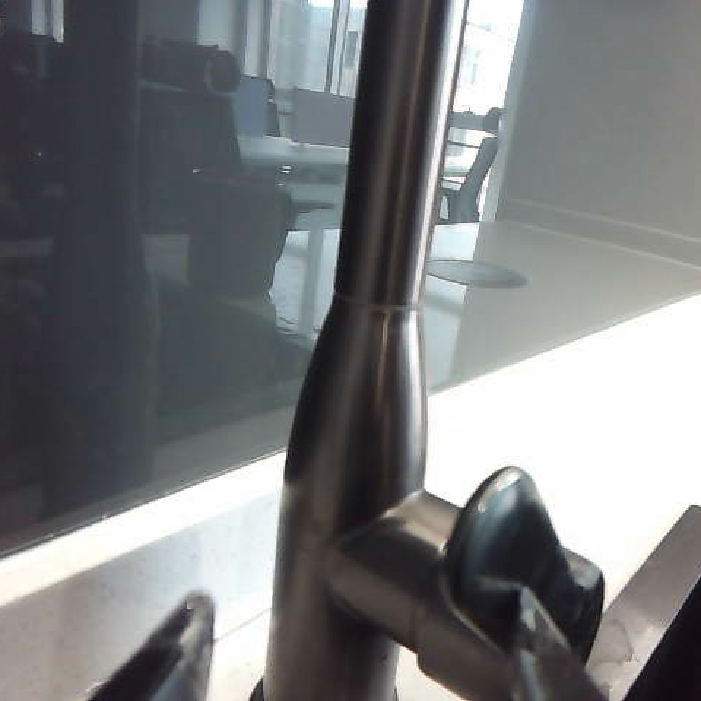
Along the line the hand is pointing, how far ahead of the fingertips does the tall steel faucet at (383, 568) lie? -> 5 cm
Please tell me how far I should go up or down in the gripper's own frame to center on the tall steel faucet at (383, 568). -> down: 5 cm
